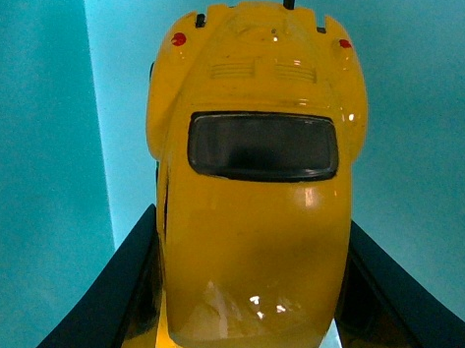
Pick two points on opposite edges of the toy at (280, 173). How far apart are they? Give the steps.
Real span ≈ 3.5 cm
Opposite edges: (157, 173), (350, 173)
Apparent span = 350 − 157 = 193 px
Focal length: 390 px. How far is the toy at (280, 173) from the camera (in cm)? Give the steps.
Distance from the camera = focal length × real span / apparent span = 390 × 3.5 / 193 = 7.1 cm
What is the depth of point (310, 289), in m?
0.07
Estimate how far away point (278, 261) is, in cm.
6.8
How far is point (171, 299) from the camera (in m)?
0.07
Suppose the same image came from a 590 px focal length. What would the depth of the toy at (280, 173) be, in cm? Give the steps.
Distance from the camera = focal length × real span / apparent span = 590 × 3.5 / 193 = 10.7 cm
